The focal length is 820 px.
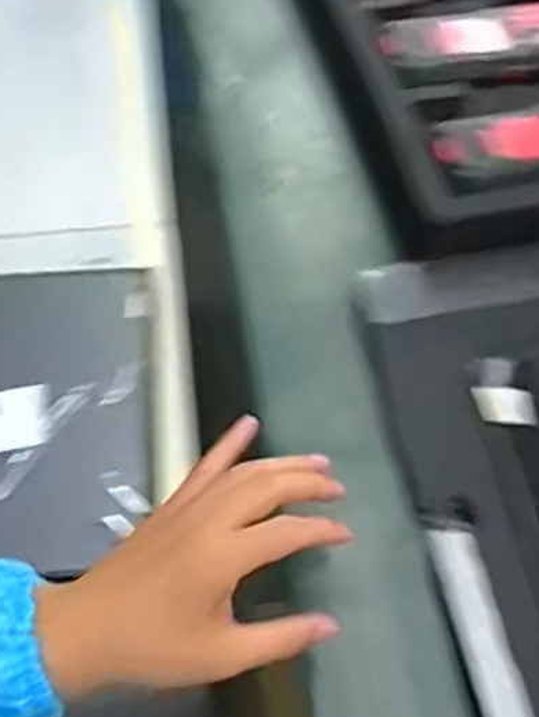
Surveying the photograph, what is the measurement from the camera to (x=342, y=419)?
0.558 meters

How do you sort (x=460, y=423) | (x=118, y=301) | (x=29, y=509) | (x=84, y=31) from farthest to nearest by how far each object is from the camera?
(x=84, y=31) > (x=118, y=301) > (x=29, y=509) > (x=460, y=423)

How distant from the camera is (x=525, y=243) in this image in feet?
1.951

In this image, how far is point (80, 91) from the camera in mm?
986

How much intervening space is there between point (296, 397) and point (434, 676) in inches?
8.61

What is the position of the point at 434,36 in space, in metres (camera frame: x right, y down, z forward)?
(0.136, -0.264, 0.679)

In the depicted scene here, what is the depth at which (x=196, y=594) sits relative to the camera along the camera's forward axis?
1.335ft

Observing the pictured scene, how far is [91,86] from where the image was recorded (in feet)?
3.221

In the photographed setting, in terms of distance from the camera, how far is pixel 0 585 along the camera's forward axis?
42.4 centimetres

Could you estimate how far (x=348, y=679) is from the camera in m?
0.453

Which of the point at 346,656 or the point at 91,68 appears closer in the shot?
the point at 346,656

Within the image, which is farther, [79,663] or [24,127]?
[24,127]

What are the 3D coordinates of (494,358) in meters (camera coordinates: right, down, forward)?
(0.149, 0.000, 0.535)

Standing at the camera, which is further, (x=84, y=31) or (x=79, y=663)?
(x=84, y=31)

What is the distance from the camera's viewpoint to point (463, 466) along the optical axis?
0.502 meters

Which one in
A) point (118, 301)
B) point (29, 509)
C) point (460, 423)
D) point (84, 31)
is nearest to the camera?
point (460, 423)

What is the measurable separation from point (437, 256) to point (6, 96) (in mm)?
627

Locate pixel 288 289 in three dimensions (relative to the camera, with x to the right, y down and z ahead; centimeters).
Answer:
(1.5, -5.3, 63.8)

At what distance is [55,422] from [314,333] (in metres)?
0.201

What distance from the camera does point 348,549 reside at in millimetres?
499

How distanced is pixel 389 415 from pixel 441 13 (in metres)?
0.368

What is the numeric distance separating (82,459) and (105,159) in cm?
49.9

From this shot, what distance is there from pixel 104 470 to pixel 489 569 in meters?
0.287
